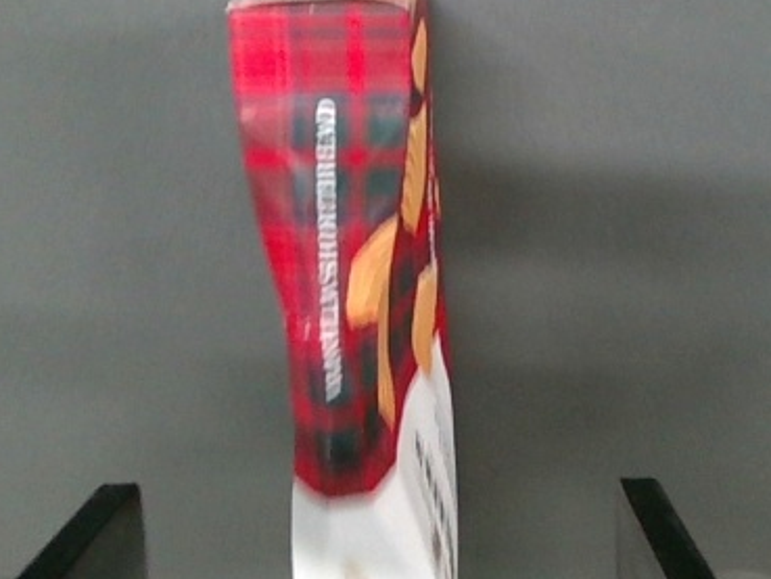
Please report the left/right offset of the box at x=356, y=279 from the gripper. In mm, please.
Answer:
left by 6 mm
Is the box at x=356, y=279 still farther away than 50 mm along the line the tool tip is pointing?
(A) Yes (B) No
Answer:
B
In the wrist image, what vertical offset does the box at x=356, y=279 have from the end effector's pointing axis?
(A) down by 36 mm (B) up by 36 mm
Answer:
B
